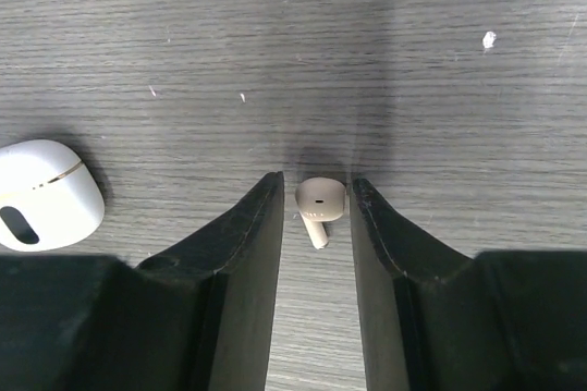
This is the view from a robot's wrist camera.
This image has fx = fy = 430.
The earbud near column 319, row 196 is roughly 1.4 cm across.
